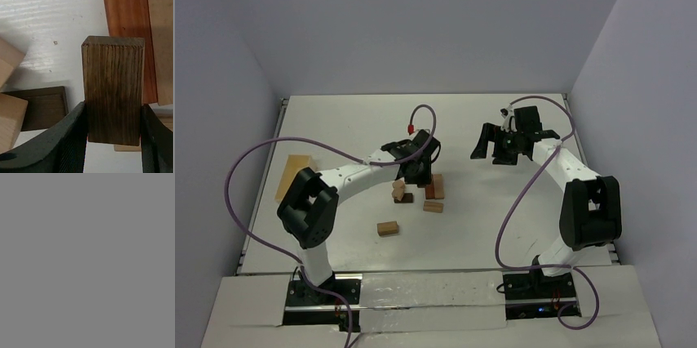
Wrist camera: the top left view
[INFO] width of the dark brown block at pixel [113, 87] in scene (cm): 2.9
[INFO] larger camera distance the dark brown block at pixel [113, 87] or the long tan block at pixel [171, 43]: long tan block
